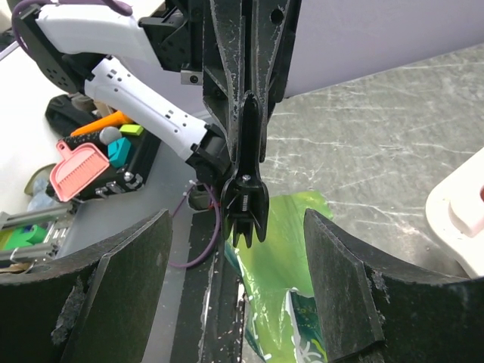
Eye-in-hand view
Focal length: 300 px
Query: Say how far the tool tip is from the green bag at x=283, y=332.
Result: 0.140 m.
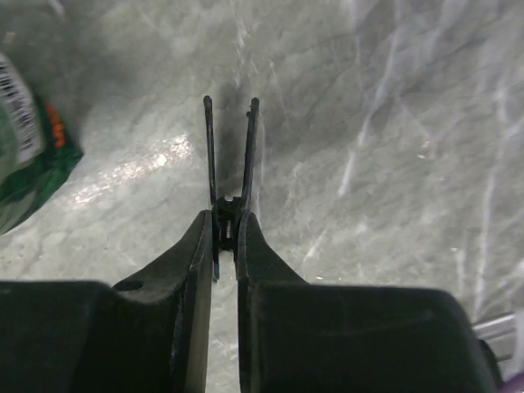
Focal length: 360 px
Query: Say how far the tool tip is from the bag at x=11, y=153.
Result: 0.082 m.
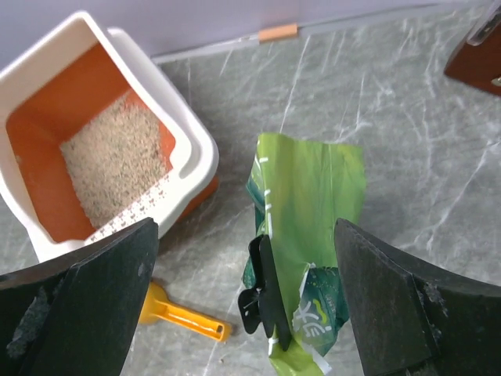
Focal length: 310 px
Query: Say how far the tool tip is from the yellow scoop.
Result: 0.357 m.
